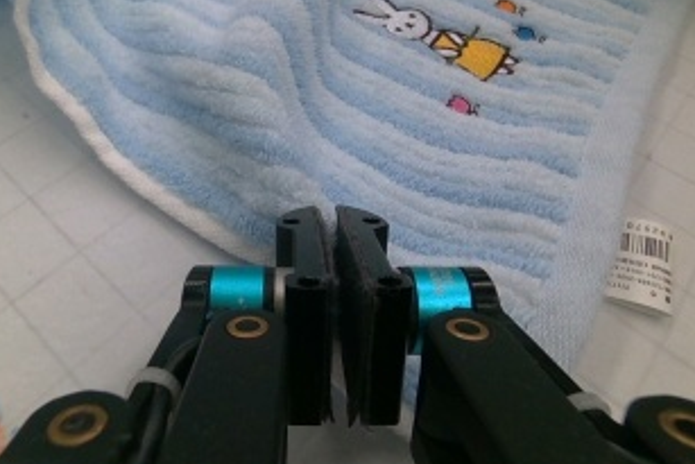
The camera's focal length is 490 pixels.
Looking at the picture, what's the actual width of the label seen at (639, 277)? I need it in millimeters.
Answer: 15 millimeters
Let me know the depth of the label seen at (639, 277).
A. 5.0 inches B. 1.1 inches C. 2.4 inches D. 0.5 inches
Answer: A.
